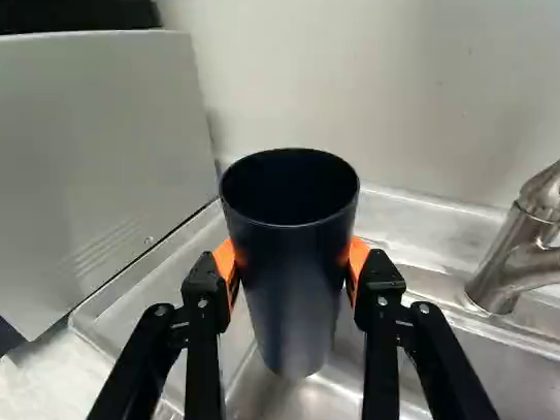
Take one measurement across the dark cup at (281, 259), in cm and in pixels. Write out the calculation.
Real span ~ 6.6 cm
Endpoints: (235, 252), (345, 270)
Span in the image = sqrt((345 - 235)**2 + (270 - 252)**2) = 111 px
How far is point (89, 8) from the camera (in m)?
0.270
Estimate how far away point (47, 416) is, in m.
0.243
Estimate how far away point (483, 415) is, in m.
0.078
